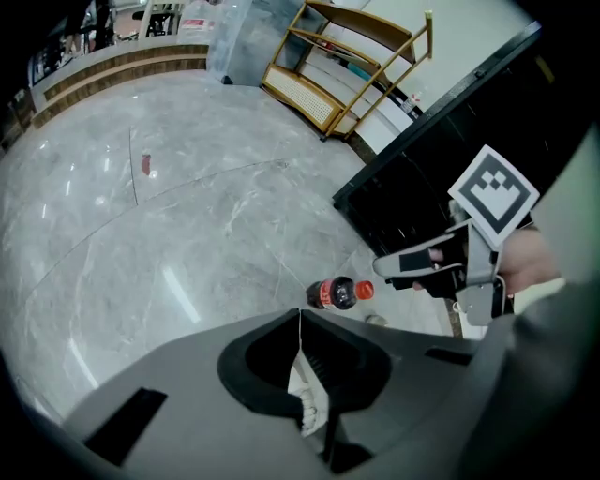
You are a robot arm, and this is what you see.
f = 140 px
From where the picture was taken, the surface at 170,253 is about 0.228 m away.
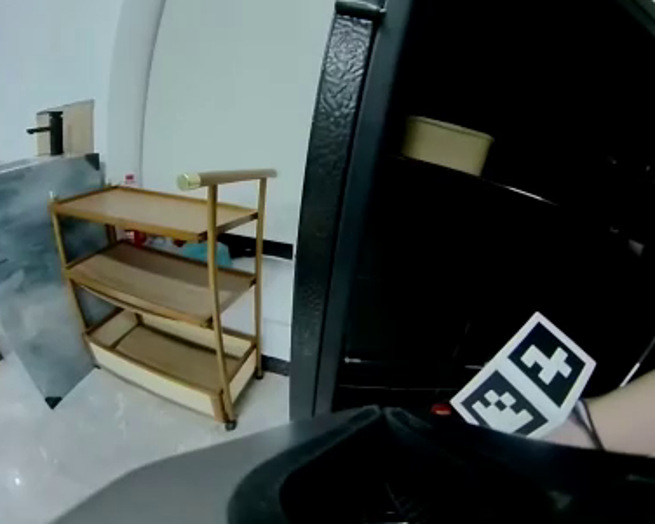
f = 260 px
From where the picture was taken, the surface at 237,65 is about 0.836 m away.
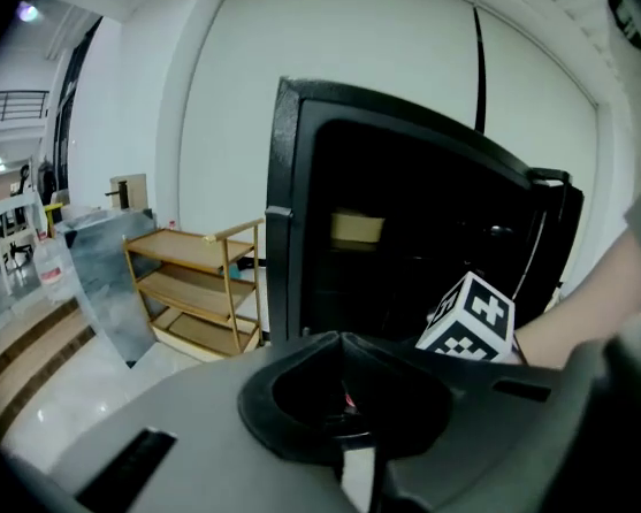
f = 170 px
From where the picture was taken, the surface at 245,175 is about 0.890 m away.
